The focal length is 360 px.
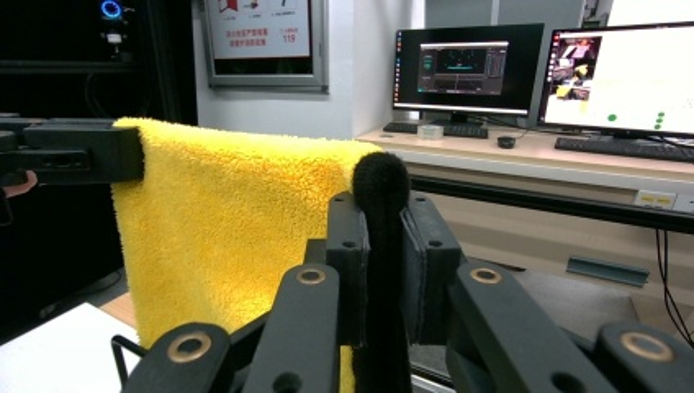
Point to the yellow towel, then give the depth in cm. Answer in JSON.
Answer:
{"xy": [238, 221], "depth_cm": 13.7}

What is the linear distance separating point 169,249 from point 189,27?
1425mm

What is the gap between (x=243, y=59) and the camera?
1.518 meters

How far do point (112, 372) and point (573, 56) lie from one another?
5.231 ft

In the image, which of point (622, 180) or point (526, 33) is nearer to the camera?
point (622, 180)

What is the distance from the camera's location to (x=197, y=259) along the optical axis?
0.162 metres

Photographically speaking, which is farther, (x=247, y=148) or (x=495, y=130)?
(x=495, y=130)

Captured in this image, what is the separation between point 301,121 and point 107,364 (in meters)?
1.136

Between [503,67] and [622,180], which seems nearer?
[622,180]

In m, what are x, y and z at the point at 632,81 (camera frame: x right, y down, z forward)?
(0.984, -0.399, 1.207)

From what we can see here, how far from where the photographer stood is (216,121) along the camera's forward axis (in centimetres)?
170.2

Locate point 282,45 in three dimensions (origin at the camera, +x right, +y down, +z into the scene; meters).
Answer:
(-0.251, -0.606, 1.409)

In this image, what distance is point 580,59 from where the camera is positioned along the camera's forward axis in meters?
1.276

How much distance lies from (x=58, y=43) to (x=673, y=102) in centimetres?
206.2

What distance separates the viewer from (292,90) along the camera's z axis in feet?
4.786

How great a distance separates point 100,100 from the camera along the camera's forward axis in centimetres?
134.7

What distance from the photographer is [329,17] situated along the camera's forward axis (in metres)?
1.298

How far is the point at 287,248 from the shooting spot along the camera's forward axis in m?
0.125
